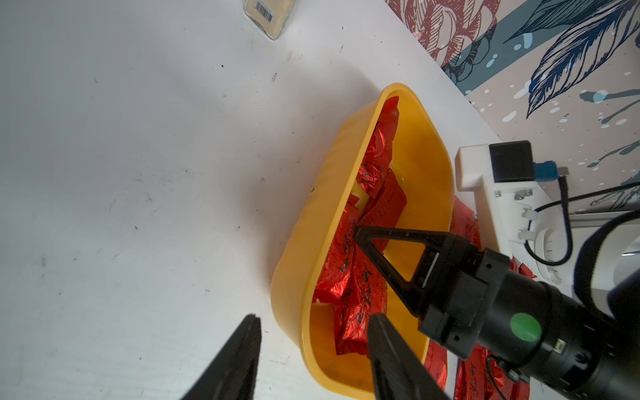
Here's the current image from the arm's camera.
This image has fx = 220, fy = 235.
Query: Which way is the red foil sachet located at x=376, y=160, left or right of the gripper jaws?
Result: right
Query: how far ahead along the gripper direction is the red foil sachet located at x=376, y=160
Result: 15.2 cm
